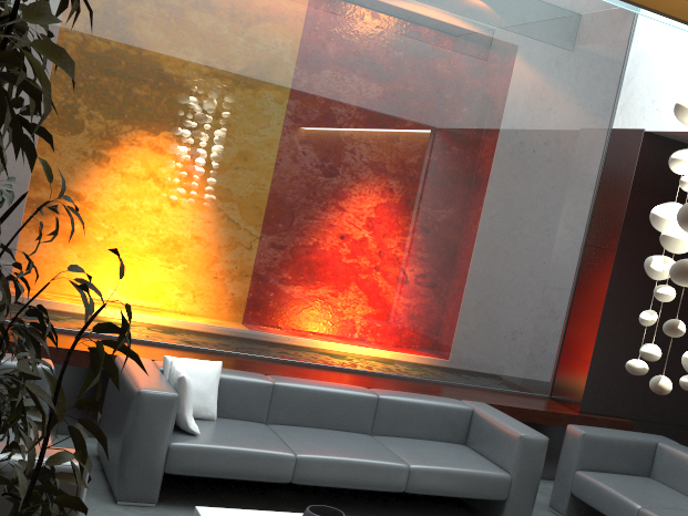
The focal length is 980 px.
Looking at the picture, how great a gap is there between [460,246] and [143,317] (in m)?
2.57

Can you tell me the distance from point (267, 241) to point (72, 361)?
1704mm

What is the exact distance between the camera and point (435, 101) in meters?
7.77

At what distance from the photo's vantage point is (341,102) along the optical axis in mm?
7506

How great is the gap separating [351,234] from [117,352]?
6.63 feet

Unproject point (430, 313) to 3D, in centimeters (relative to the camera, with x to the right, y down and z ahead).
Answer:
(71, 46, 799)

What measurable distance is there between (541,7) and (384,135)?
1730mm

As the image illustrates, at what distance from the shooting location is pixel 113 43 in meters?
6.90

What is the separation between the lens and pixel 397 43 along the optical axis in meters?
7.60

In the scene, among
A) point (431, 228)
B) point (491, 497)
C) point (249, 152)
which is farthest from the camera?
point (431, 228)

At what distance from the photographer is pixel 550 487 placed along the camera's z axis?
7.80m

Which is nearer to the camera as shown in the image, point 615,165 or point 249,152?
point 249,152

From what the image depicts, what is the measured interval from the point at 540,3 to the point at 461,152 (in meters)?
1.39

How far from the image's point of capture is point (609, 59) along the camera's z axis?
8.28 metres

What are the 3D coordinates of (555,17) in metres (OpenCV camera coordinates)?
(1.75, -1.99, 8.05)

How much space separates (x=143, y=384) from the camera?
18.3 feet

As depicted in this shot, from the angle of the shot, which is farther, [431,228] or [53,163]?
[431,228]

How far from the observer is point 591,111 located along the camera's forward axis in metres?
8.28

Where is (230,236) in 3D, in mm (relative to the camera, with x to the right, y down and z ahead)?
(-827, -157, 7343)

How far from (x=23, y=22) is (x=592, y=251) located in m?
7.40

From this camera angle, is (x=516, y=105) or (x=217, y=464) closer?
(x=217, y=464)

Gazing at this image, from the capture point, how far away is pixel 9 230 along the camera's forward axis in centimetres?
682

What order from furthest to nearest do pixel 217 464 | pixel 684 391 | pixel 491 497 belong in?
pixel 684 391, pixel 491 497, pixel 217 464
